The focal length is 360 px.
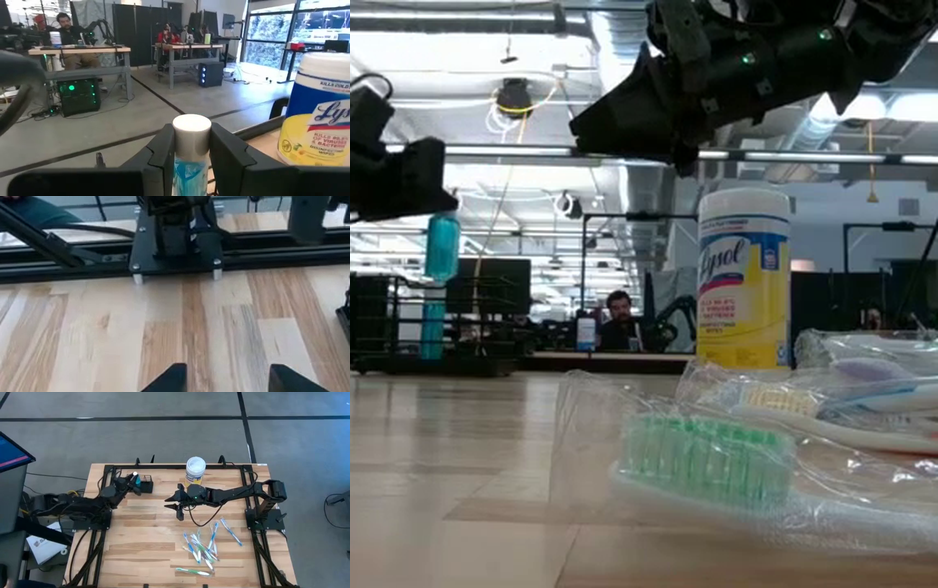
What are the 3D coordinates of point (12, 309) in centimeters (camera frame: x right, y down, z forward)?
(-20.7, 2.0, 47.1)

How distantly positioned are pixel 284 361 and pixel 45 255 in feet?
1.112

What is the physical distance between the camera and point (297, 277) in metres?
0.473

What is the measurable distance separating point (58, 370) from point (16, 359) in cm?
5.4

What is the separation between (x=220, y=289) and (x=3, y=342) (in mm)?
267

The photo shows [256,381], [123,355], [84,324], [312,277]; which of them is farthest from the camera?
[312,277]

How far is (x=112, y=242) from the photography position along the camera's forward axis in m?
0.555

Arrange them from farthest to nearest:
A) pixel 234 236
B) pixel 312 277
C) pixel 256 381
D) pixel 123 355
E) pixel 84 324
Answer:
1. pixel 234 236
2. pixel 312 277
3. pixel 84 324
4. pixel 123 355
5. pixel 256 381

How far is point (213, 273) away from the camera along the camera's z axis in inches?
19.34

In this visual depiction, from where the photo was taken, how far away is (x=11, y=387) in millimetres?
364

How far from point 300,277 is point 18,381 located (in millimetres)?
360

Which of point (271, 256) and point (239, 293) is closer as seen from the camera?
point (239, 293)

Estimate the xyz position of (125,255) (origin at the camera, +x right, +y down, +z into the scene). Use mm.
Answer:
(-67, -53, 508)

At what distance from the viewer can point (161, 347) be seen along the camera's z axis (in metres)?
0.391

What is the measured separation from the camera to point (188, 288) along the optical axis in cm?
47.6

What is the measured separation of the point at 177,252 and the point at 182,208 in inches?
2.45

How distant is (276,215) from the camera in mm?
616

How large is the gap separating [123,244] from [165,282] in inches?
3.98

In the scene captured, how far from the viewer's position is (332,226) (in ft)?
1.752

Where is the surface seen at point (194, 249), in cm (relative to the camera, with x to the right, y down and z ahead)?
(2.8, -6.0, 49.6)

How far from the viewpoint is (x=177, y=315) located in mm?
432

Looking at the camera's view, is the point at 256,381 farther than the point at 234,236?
No

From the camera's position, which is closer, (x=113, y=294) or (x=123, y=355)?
(x=123, y=355)
